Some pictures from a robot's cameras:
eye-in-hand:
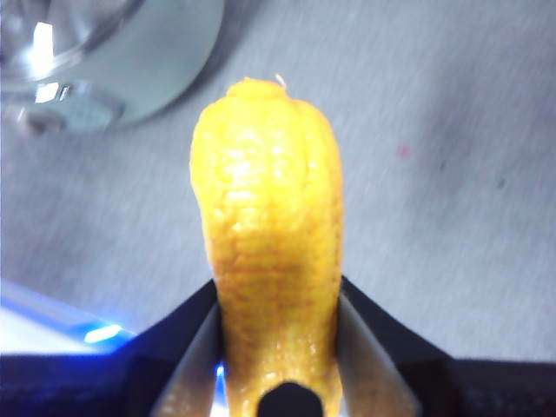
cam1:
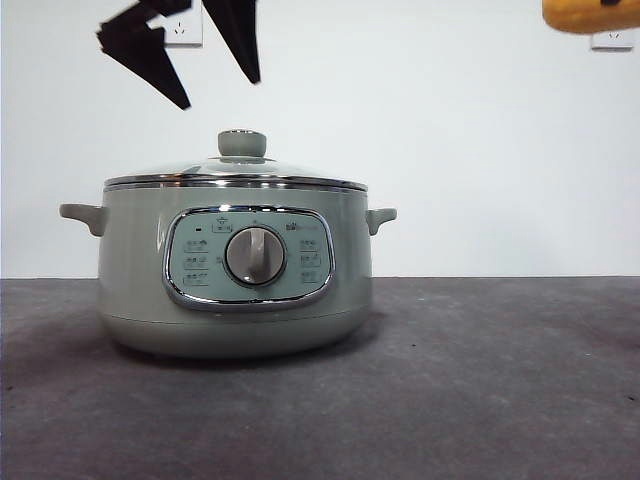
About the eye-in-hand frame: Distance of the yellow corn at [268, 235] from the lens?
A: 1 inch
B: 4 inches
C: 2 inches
B: 4 inches
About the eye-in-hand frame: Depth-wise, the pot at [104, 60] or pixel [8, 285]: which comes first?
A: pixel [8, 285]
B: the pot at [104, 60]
B: the pot at [104, 60]
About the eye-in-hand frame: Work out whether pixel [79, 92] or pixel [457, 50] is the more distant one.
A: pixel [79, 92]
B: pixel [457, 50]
B: pixel [457, 50]
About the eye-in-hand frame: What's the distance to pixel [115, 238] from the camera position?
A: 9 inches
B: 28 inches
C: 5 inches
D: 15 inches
D: 15 inches
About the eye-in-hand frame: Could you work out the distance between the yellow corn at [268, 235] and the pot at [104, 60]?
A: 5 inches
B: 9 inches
B: 9 inches
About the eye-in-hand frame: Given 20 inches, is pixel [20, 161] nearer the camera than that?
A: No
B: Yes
B: Yes
